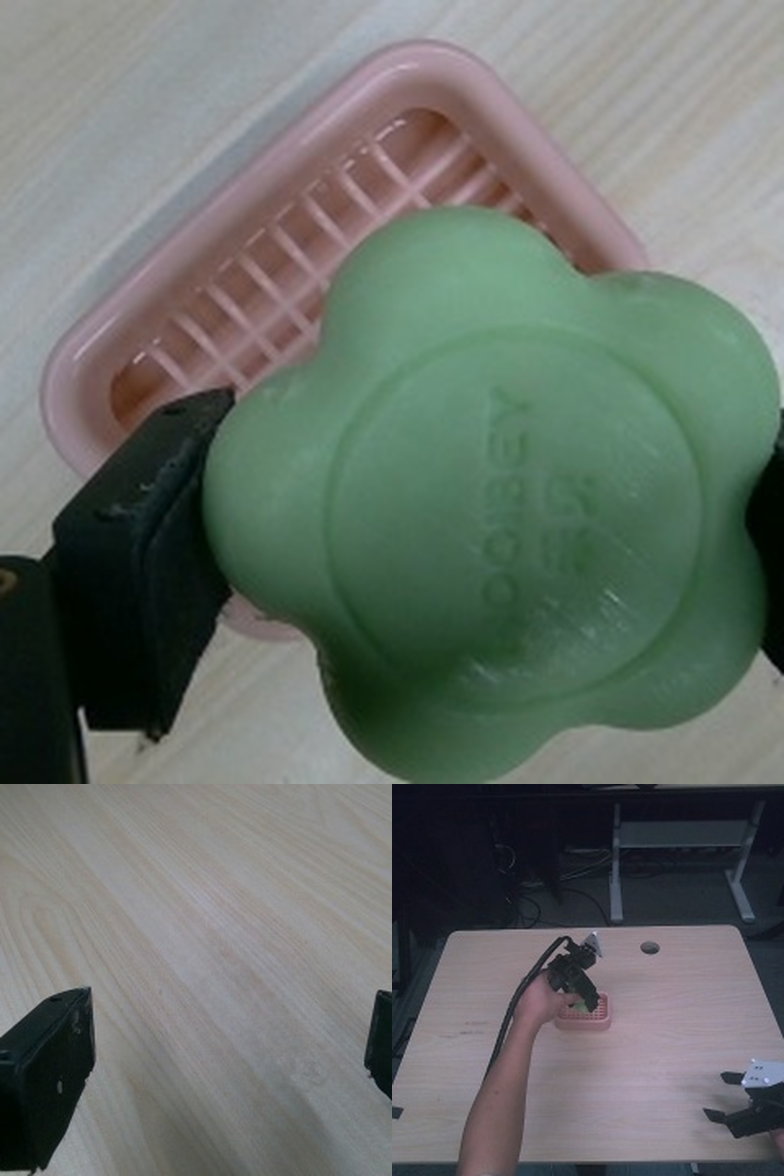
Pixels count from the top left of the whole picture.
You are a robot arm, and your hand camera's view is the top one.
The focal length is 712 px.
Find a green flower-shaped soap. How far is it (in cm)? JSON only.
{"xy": [494, 508], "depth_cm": 7.3}
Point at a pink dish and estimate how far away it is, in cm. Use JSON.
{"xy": [253, 279], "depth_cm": 16.3}
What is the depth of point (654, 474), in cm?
7.3
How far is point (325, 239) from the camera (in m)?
0.167
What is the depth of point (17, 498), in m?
0.182
